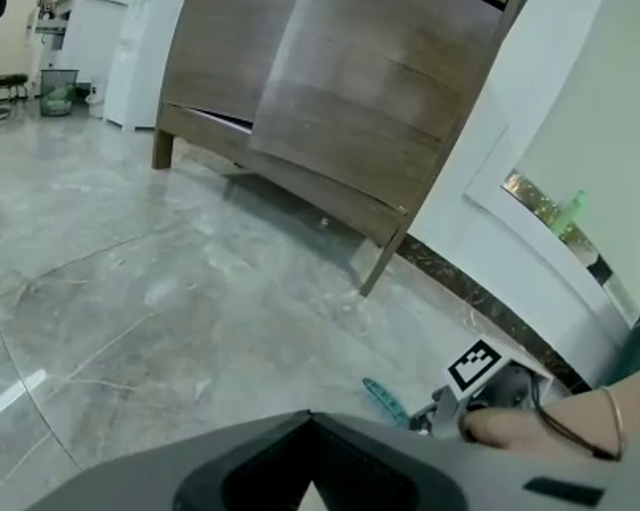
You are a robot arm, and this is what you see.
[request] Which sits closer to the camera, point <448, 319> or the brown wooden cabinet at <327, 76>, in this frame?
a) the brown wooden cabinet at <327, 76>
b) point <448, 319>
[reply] a)
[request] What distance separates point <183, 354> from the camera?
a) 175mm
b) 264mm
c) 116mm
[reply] b)
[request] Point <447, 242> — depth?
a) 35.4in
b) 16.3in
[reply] a)
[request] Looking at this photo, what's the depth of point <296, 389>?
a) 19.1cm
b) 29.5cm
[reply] b)
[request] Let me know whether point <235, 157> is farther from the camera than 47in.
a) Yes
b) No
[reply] b)
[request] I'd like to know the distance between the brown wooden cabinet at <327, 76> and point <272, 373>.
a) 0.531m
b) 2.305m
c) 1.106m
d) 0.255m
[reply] a)
